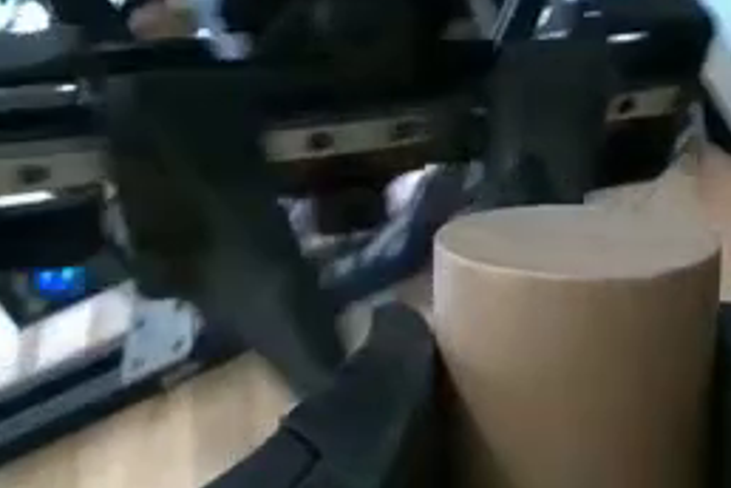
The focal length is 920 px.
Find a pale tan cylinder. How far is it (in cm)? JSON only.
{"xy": [573, 287], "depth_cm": 8.1}
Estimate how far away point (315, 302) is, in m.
0.169
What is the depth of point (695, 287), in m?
0.086
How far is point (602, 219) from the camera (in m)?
0.101
